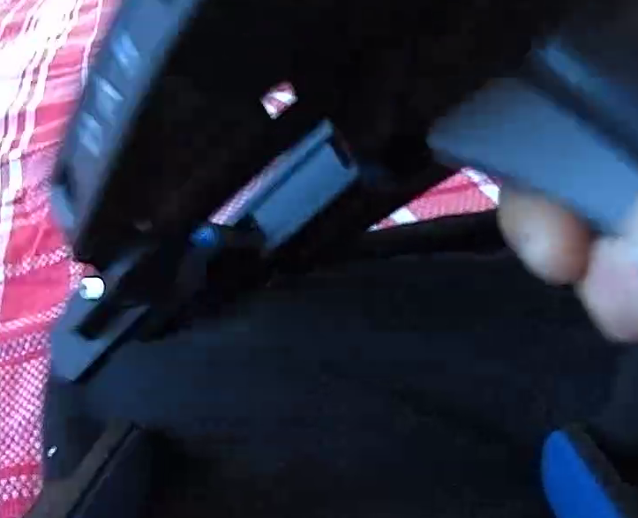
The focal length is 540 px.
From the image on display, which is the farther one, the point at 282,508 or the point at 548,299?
the point at 548,299

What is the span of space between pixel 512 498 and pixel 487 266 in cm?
6.4

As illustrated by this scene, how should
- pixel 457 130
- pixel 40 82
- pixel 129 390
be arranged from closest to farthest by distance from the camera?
pixel 457 130 < pixel 129 390 < pixel 40 82

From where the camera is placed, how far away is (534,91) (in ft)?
0.245

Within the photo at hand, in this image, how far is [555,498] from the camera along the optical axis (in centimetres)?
10.0

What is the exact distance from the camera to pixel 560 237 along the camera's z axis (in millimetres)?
75

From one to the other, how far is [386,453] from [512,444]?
0.099ft

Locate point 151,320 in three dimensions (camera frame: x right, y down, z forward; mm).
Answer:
(-41, 15, 128)

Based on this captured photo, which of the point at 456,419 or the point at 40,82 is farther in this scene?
the point at 40,82

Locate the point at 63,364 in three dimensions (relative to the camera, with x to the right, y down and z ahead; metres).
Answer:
(-0.068, 0.027, 0.129)

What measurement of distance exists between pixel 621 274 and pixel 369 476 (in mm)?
71

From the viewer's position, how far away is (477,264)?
5.73 inches

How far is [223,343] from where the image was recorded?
0.135 meters

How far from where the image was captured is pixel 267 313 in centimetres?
14.0

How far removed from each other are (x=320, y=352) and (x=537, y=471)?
6.1cm

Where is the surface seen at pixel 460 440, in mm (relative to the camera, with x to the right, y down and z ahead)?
(32, 42, 117)

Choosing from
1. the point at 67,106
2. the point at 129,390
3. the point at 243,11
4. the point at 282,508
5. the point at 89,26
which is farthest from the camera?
the point at 89,26

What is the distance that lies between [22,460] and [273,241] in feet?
0.345

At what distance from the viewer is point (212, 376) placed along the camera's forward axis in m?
0.129

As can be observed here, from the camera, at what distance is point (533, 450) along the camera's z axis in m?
0.114

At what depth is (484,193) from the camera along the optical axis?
224 millimetres

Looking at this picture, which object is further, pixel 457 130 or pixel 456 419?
pixel 456 419
